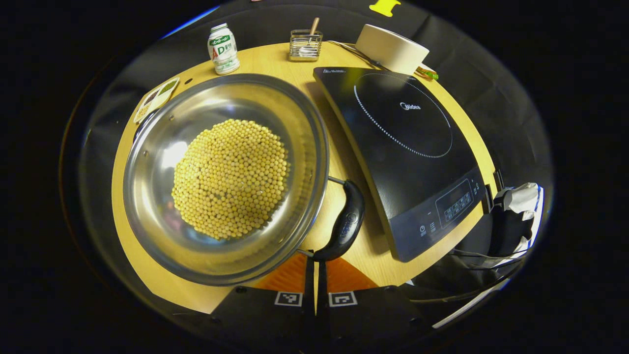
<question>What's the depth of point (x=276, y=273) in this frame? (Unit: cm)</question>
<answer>9.0 cm</answer>
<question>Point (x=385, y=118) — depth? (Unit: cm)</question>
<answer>18.3 cm</answer>
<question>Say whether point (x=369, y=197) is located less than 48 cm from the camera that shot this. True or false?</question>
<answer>true</answer>
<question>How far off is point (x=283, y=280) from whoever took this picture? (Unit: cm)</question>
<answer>8.1 cm</answer>
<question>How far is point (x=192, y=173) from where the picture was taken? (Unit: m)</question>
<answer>0.176 m</answer>
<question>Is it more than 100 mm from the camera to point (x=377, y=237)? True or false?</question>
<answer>true</answer>
